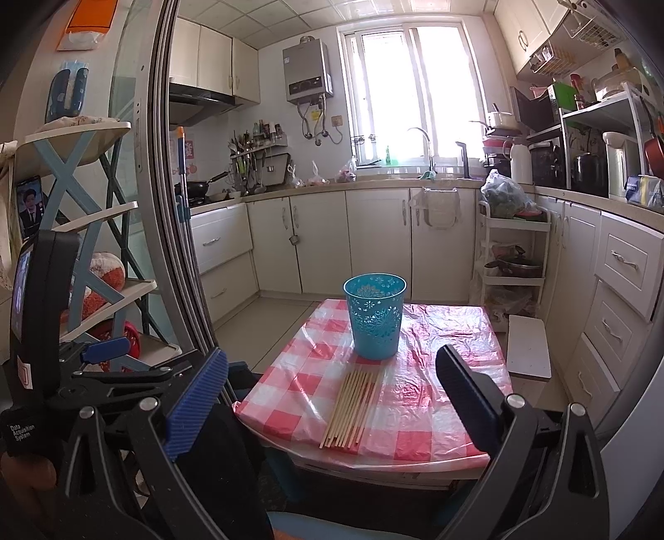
Estimate depth: the surface at (276, 123). [m] Reply in plain English. -> From the lens, the surface at (276, 123) is about 1.853 m away.
Measure the straight-line distance from the white board @ (528, 346) to the upright blue perforated bin @ (374, 315). [m] Reply in plain English. -> From the white board @ (528, 346) to the upright blue perforated bin @ (374, 315) it is 0.648 m.
farther from camera: the surface at (300, 155) than the upright blue perforated bin @ (374, 315)? -> Yes
quick check: the red-and-white checked cloth @ (440, 416) or the white board @ (528, 346) closer to cam? Reply in plain English. -> In the comparison between the red-and-white checked cloth @ (440, 416) and the white board @ (528, 346), the closer to the camera is the red-and-white checked cloth.
